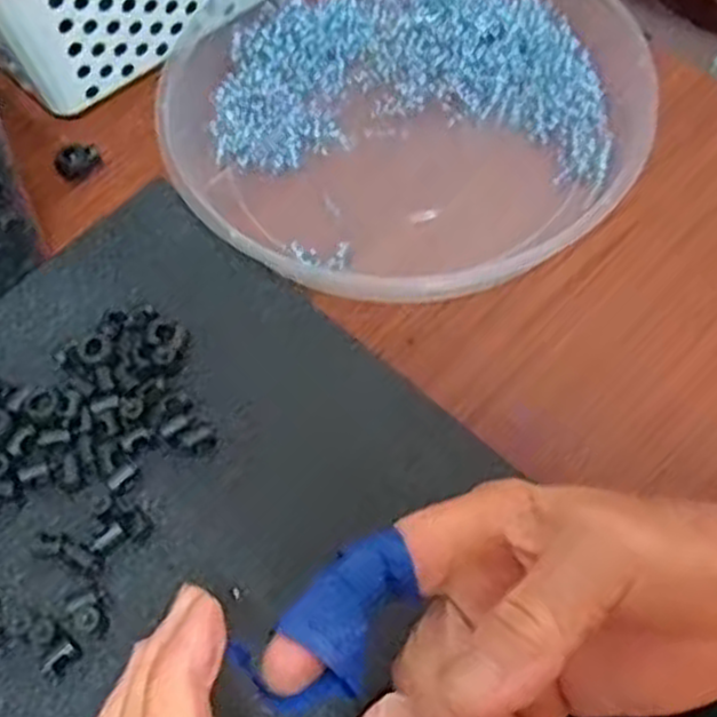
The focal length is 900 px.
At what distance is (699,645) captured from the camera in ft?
0.817

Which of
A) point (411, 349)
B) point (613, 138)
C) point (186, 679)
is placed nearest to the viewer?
point (186, 679)

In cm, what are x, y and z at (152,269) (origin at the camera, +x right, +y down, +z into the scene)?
(-9.5, -4.1, 41.5)

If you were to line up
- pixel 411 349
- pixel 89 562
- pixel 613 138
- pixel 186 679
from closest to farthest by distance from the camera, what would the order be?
pixel 186 679 < pixel 89 562 < pixel 411 349 < pixel 613 138

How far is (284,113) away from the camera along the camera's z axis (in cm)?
46.8

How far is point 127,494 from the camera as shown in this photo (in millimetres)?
360

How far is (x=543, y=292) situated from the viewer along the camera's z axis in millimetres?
413

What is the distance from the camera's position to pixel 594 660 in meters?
0.259

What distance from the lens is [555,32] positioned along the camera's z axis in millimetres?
472

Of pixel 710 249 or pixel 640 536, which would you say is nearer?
pixel 640 536

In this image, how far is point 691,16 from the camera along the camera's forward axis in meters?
1.243

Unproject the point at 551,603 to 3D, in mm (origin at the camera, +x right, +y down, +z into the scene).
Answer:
(50, 63, 228)

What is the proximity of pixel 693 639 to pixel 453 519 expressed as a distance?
2.93 inches

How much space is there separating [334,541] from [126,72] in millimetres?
284

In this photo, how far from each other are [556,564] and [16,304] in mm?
295

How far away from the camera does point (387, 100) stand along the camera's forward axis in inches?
18.55

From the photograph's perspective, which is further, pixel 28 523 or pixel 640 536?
pixel 28 523

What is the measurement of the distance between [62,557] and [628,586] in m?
0.220

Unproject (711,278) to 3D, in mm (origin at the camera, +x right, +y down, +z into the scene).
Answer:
(166, -37, 420)

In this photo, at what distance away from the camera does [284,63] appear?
0.484 m

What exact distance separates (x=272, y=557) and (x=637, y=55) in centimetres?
29.3

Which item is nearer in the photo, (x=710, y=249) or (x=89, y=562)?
(x=89, y=562)

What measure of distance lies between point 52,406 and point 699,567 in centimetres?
26.5
